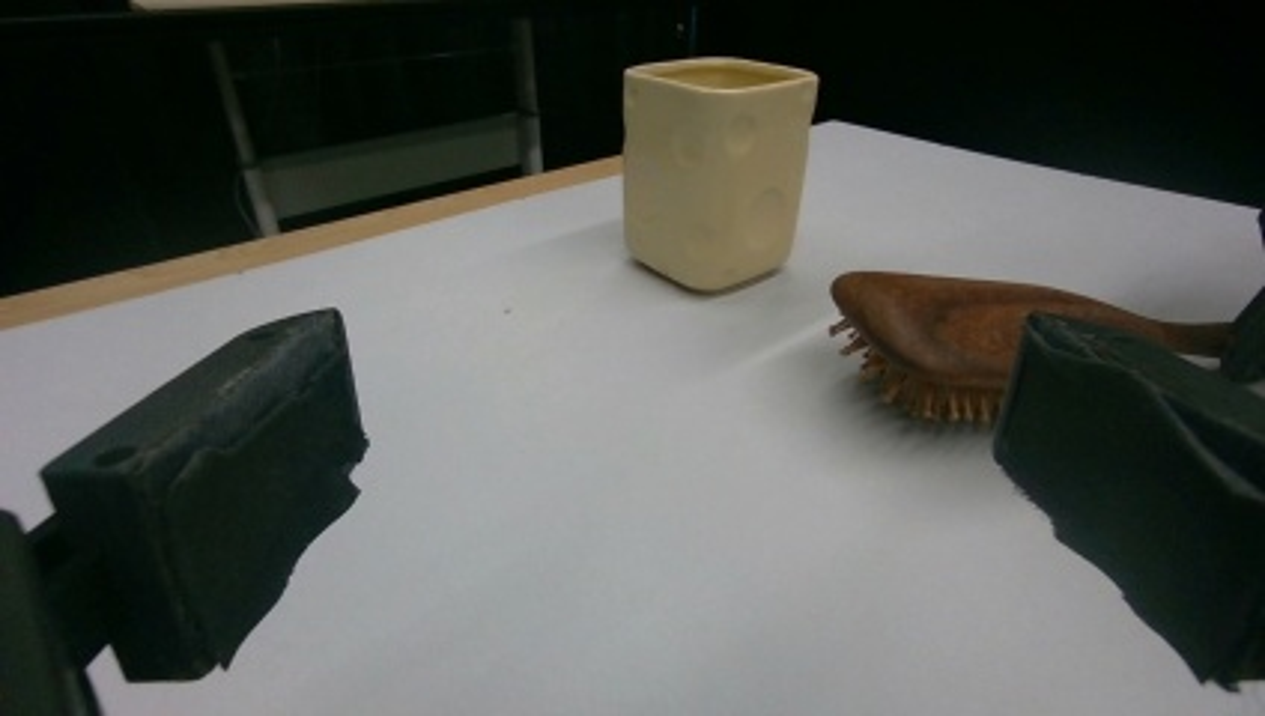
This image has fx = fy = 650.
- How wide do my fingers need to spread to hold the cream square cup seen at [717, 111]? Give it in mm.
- roughly 97 mm
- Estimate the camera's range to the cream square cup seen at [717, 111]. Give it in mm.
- roughly 303 mm
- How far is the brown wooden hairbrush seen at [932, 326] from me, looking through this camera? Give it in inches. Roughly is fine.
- roughly 10 in
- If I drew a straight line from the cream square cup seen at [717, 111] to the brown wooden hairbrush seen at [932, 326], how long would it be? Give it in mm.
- roughly 138 mm
